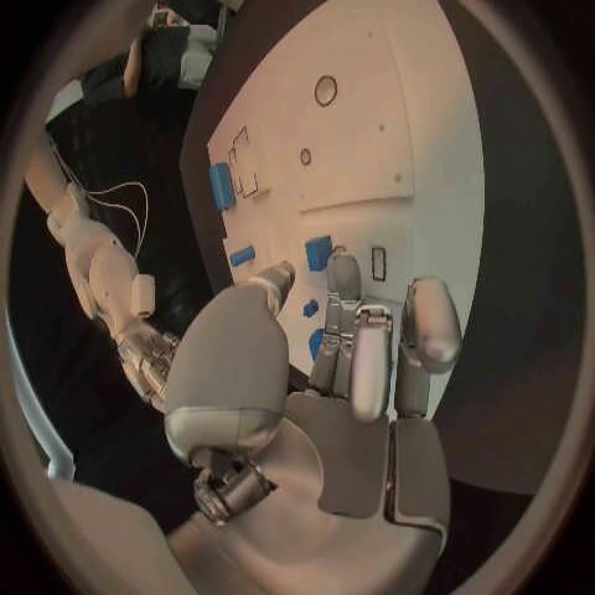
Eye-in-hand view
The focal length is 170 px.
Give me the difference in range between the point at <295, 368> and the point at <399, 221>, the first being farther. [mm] Subtracting the depth of the point at <399, 221> from that of the point at <295, 368> gives 215 millimetres.
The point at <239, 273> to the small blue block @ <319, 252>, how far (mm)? The vector from the point at <239, 273> to the small blue block @ <319, 252> has a length of 211 millimetres.
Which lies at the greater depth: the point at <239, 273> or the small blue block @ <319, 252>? As for the point at <239, 273> and the small blue block @ <319, 252>, the farther away is the point at <239, 273>.
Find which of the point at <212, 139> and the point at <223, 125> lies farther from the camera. Comparing the point at <223, 125> and the point at <212, 139>, the more distant object is the point at <212, 139>.
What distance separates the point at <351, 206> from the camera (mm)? The camera is separated from the point at <351, 206> by 128 millimetres.
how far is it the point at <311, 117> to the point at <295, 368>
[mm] The straight-line distance between the point at <311, 117> and the point at <295, 368> is 317 millimetres.
